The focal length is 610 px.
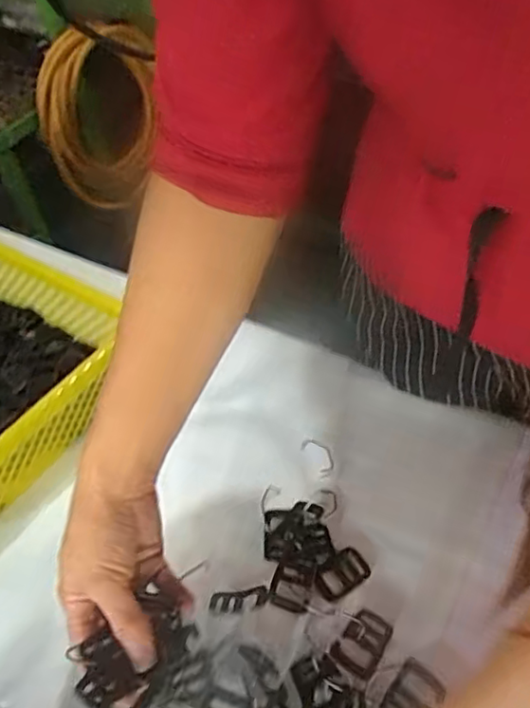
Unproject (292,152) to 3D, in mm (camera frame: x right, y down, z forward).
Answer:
(16, -111, 339)

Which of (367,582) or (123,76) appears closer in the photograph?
(367,582)

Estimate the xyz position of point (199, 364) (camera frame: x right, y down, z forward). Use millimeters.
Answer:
(-40, 7, 384)

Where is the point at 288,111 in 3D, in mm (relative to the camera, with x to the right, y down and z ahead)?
(12, -121, 307)

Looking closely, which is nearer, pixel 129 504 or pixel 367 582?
pixel 129 504

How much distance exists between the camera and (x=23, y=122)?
1.389 meters

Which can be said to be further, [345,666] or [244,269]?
[345,666]

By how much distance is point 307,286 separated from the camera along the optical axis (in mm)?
631

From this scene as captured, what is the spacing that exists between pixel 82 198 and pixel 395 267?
1.248 meters

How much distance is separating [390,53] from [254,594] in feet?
1.246

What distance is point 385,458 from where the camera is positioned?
21.37 inches

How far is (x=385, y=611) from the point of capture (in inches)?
17.71

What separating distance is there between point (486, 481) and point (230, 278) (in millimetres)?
292

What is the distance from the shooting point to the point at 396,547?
483 millimetres

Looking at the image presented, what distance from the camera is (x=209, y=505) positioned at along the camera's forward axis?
52.7cm

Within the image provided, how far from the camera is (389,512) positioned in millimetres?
505

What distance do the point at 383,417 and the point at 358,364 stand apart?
67mm

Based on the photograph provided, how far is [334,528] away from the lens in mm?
500

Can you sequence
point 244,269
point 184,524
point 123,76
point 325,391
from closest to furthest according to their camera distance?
point 244,269
point 184,524
point 325,391
point 123,76

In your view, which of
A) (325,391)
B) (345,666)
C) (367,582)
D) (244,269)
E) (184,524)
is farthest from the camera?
(325,391)

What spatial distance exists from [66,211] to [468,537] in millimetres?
1352

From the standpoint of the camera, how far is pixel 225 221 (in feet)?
1.209

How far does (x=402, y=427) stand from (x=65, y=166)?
1.165 meters
